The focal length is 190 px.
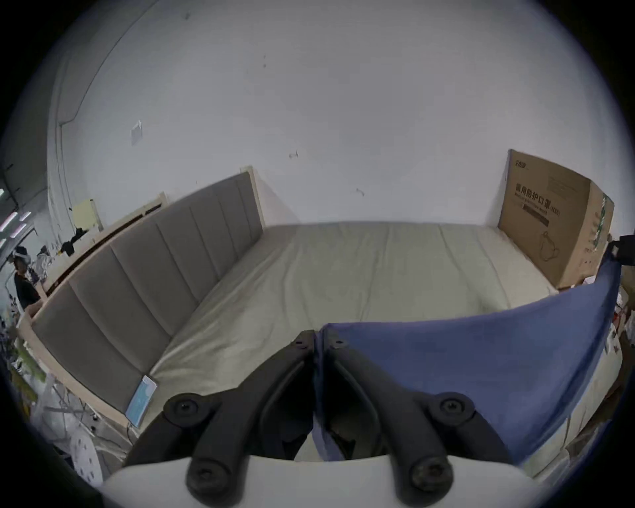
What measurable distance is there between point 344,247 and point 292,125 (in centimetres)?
66.9

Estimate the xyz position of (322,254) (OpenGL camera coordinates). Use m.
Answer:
(0.019, 0.002, -0.775)

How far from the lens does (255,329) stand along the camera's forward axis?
0.48 meters

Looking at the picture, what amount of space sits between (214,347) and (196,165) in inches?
45.15

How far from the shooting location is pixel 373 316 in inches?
18.85

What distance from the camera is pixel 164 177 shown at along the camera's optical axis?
1076 mm

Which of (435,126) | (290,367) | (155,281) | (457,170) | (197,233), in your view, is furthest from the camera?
(457,170)

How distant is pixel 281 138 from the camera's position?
85.0cm

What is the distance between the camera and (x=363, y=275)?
2.065 feet

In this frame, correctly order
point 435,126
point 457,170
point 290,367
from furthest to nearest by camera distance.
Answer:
point 457,170, point 435,126, point 290,367

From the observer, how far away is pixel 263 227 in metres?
1.13

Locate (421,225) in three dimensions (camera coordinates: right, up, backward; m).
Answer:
(0.555, 0.156, -0.900)

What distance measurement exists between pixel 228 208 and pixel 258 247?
0.24 metres

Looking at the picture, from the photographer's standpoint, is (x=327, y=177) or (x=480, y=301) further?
(x=327, y=177)

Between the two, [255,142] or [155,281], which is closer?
[155,281]

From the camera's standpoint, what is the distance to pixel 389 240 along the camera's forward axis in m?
0.81

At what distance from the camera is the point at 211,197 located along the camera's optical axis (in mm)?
653

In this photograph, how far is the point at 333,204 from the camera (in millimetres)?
1006

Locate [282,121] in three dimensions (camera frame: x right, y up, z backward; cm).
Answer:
(-18.0, 68.4, -79.9)

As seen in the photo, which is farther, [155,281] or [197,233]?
[197,233]

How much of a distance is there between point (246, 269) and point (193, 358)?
41.8 centimetres

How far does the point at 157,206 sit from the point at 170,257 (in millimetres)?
1036

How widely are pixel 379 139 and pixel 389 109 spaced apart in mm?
164
